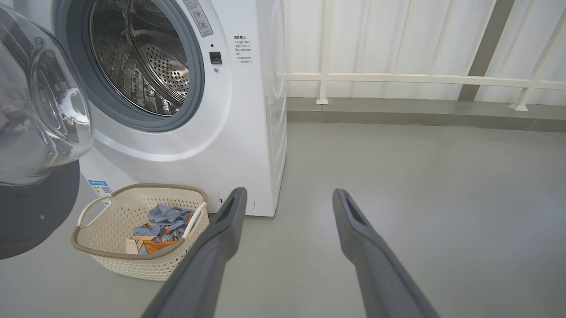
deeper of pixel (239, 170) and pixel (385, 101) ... Pixel (385, 101)
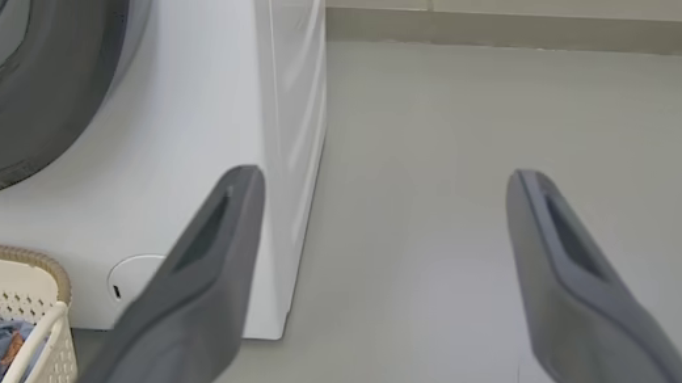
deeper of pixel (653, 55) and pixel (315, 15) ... Pixel (653, 55)
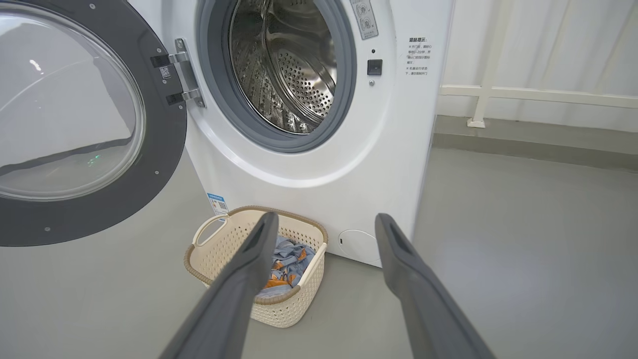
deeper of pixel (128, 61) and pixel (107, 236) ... Pixel (107, 236)
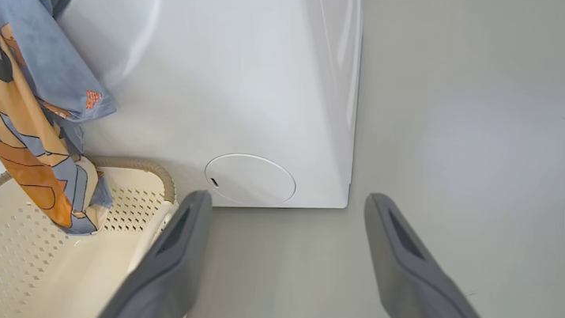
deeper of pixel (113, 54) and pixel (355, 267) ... Pixel (355, 267)
